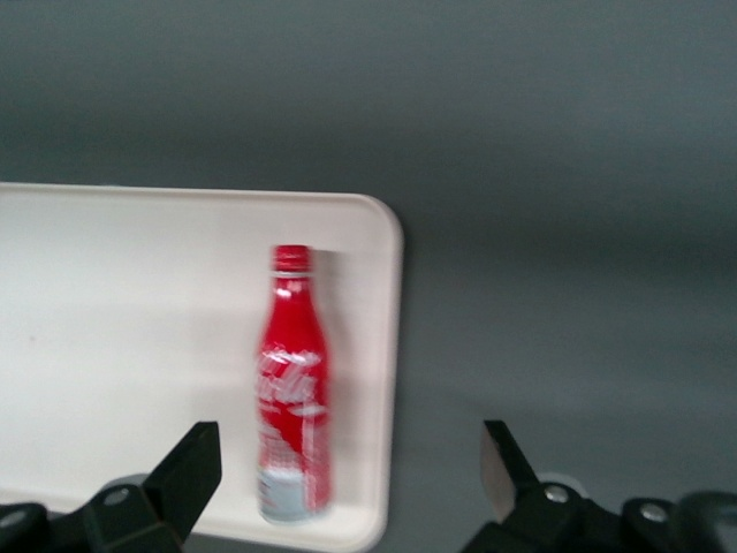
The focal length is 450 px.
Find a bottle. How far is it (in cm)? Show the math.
Position in the image: (293, 375)
Opposite edges: (291, 245), (295, 521)
Size in the image = √((295 - 291)² + (521 - 245)²) = 276 px
Physical size ≈ 19.5 cm
Distance = focal length · physical size / size in the image = 450 · 19.5 / 276 = 31.8 cm
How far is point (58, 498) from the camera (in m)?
0.378
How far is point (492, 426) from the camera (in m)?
0.133
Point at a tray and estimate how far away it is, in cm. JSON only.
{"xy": [134, 288], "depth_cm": 37.3}
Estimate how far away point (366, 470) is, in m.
0.345
